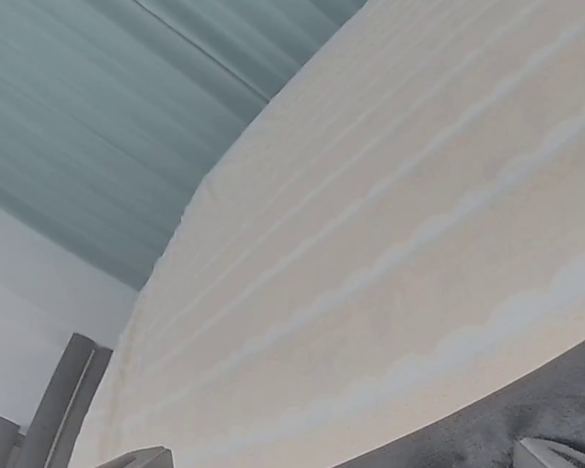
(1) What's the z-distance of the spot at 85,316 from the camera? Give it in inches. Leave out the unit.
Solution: 86.4
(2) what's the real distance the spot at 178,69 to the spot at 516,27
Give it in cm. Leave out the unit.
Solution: 156.6
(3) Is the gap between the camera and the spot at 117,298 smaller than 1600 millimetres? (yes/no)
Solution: no
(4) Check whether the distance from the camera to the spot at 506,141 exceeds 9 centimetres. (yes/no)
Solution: yes
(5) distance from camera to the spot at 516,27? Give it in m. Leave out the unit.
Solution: 0.250
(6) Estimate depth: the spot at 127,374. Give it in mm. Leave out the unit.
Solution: 693
